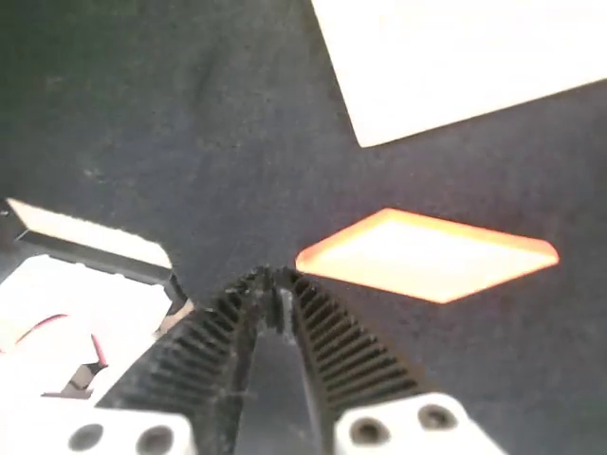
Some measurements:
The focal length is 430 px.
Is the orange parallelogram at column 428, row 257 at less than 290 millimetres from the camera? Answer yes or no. yes
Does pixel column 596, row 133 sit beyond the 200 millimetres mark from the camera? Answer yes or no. no
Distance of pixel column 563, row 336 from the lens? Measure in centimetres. It's 14.8 centimetres away.
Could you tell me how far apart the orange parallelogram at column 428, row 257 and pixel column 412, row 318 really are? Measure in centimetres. Roughly 2.9 centimetres.
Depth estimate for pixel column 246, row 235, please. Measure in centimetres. Pixel column 246, row 235 sits about 14.0 centimetres away.
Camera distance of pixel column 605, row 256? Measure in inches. I'd estimate 5.1 inches.
